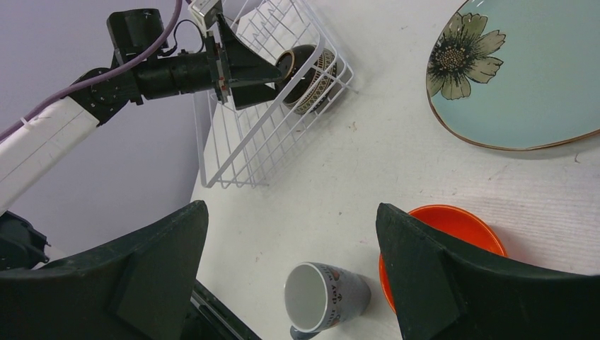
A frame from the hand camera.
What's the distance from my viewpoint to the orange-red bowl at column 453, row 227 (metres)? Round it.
0.28m
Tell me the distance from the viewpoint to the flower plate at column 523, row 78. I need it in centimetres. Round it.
29cm
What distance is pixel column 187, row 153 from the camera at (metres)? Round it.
0.86m
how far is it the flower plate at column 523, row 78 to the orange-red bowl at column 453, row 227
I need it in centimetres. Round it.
16cm
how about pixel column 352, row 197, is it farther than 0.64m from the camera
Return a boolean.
false
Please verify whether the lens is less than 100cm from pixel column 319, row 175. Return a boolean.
true
